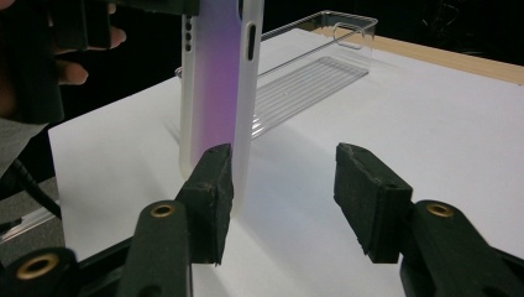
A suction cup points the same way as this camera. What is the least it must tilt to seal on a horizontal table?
49°
